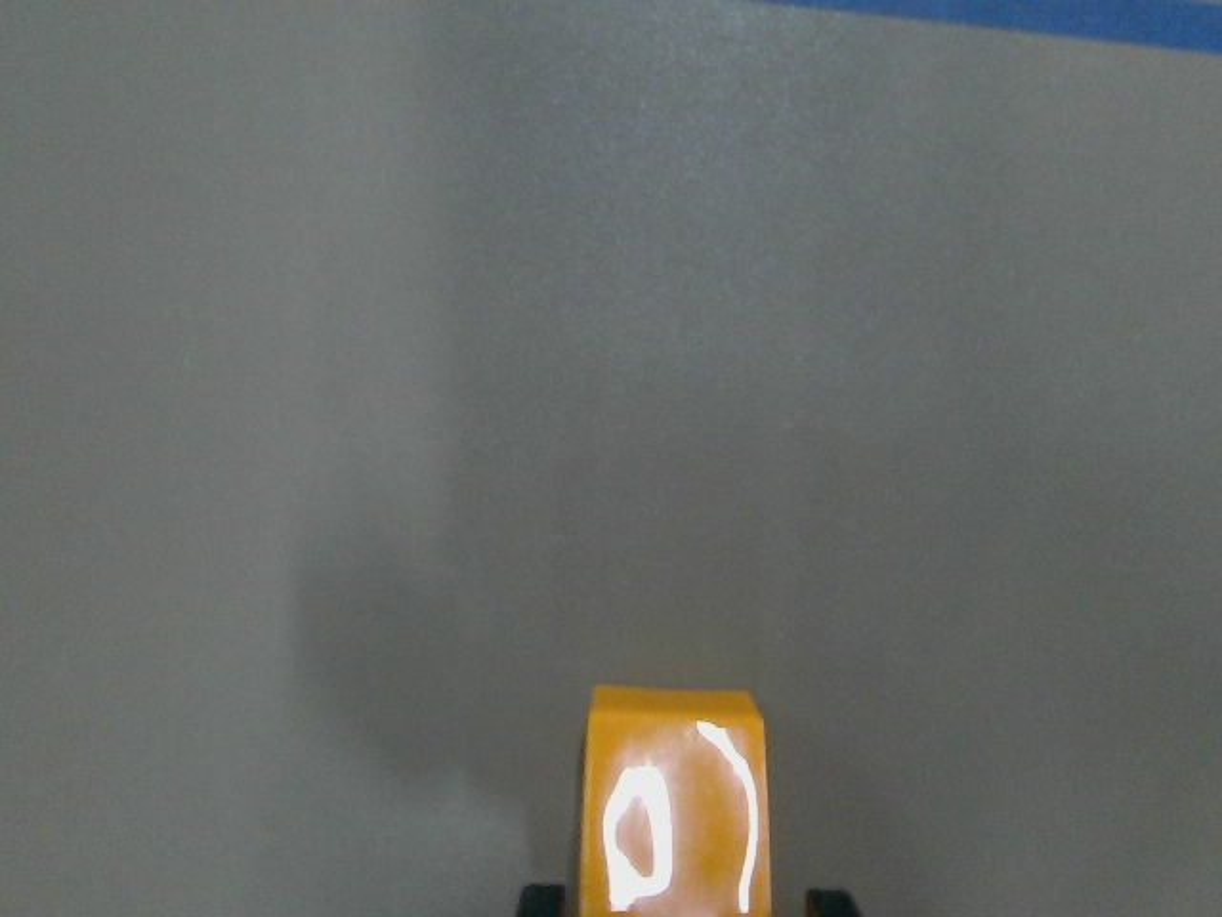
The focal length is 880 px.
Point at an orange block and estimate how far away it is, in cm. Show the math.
Pixel: (676, 782)
Endpoints: (583, 801), (766, 801)
Apparent size = 766 − 583 = 183 px
Actual size ≈ 3.1 cm
Distance from the camera = focal length × actual size / apparent size = 880 × 3.1 / 183 = 14.9 cm
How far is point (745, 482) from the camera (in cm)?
17.3
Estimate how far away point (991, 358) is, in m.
0.172
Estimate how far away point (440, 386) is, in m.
0.174
